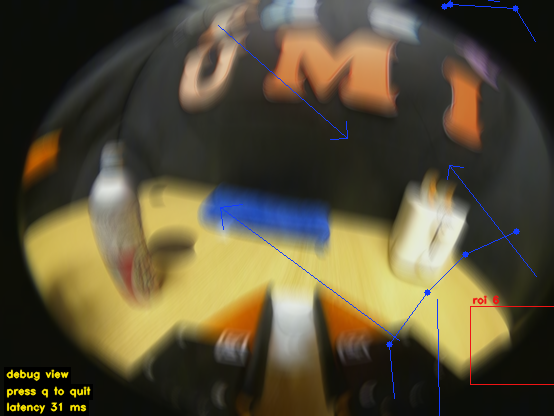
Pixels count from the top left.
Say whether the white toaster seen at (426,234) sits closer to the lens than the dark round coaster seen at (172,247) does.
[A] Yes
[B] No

[A]

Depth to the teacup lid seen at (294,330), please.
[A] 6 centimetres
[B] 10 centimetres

[B]

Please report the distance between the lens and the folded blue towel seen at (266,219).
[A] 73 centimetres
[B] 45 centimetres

[B]

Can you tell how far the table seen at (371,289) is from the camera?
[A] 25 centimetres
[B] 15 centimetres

[A]

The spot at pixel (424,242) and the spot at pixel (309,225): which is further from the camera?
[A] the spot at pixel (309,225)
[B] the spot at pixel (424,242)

[A]

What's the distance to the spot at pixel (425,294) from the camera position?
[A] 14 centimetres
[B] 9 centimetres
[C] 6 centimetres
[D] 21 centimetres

[D]

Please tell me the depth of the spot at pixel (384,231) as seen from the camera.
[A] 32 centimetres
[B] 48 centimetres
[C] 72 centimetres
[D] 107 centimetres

[B]

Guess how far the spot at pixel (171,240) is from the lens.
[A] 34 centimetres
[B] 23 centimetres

[A]

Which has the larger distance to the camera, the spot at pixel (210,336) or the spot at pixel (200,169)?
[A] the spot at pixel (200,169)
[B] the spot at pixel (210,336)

[A]

